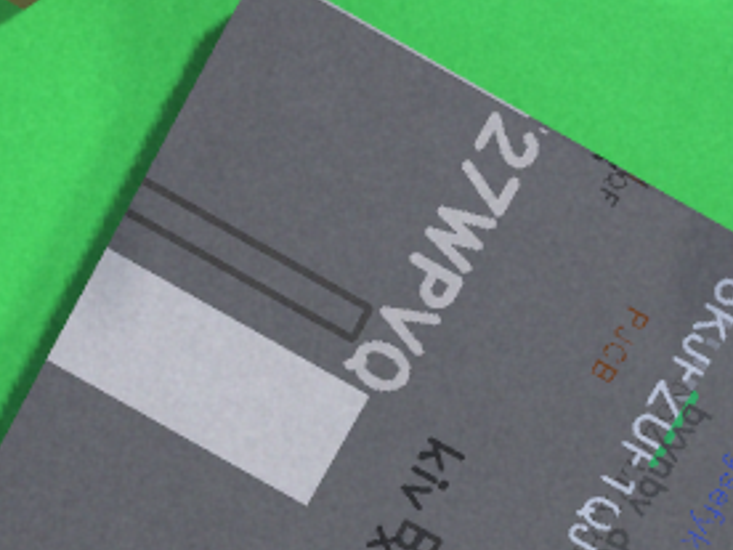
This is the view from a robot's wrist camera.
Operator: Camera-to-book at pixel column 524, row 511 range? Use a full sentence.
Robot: In this image, the depth of the book at pixel column 524, row 511 is roughly 17.3 cm.
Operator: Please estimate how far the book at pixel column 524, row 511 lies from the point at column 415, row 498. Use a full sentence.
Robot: The book at pixel column 524, row 511 and the point at column 415, row 498 sit about 1.9 cm from each other.
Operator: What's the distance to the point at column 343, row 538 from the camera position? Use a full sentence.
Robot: From the viewpoint of this photo, the point at column 343, row 538 is 17.4 cm away.
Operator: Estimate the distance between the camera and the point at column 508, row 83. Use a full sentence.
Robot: The point at column 508, row 83 sits 18.7 cm from the camera.
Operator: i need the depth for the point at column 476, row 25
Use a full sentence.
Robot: The distance between the lens and the point at column 476, row 25 is 18.6 cm.
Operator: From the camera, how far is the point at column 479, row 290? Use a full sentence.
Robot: The depth of the point at column 479, row 290 is 17.1 cm.
